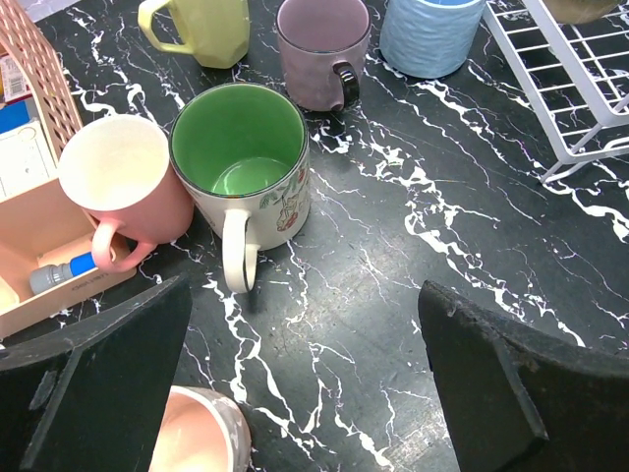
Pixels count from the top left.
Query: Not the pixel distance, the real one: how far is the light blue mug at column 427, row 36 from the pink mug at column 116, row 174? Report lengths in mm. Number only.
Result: 320
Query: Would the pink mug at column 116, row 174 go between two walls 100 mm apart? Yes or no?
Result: yes
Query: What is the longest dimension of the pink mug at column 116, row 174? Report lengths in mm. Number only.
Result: 114
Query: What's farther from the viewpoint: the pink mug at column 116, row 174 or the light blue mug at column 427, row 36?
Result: light blue mug
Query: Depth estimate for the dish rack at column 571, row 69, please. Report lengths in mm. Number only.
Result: 308
